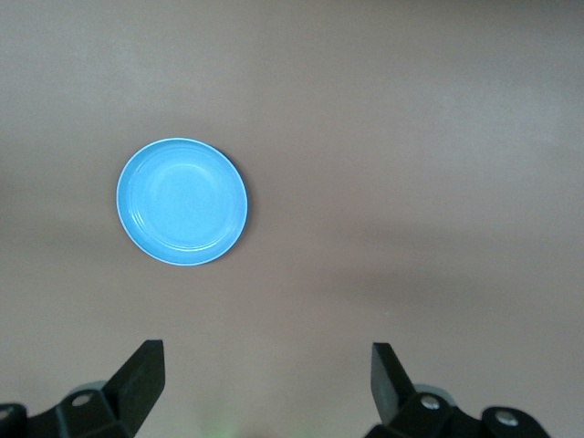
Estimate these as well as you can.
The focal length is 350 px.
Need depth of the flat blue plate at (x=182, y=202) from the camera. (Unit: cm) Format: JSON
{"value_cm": 55.3}
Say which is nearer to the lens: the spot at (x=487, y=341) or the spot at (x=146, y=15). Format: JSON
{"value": "spot at (x=146, y=15)"}
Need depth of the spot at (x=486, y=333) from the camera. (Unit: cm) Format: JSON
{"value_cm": 62.5}
